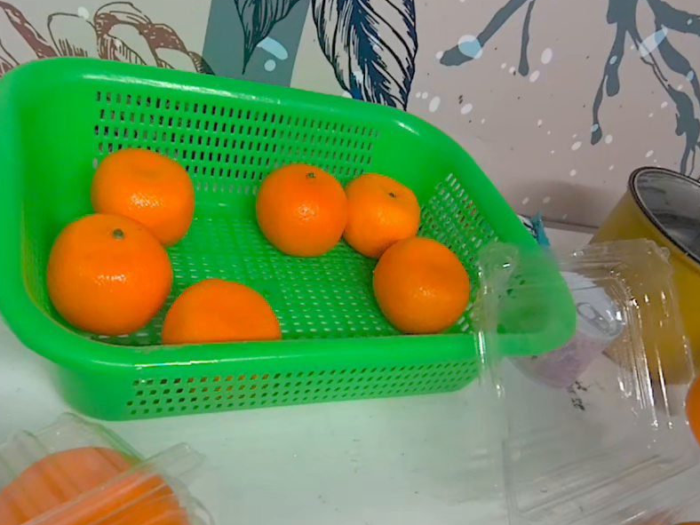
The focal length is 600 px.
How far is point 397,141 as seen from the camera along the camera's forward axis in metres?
0.56

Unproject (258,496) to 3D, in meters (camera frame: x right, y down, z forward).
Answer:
(-0.055, 0.131, 0.345)

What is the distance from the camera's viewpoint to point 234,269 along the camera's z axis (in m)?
0.47

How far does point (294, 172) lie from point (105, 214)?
15.3cm

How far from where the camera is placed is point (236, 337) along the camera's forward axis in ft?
1.14

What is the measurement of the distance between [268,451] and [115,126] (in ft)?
0.85

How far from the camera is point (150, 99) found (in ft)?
1.49

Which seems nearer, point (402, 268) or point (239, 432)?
point (239, 432)

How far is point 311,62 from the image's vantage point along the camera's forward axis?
0.57 m

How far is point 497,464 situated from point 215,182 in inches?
12.18

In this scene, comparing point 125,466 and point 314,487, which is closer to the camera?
point 125,466

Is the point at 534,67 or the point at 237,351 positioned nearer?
the point at 237,351

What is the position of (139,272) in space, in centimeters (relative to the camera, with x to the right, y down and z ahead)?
(-12.9, 0.6, 35.5)

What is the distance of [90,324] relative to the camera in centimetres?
35.2

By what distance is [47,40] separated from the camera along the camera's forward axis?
48.9cm

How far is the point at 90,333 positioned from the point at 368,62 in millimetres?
364

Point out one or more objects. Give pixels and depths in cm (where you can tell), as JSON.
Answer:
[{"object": "perforated plastic basket", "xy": [26, 211], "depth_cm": 31.5}, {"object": "green basket", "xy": [284, 377]}]

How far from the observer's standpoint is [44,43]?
49.1cm
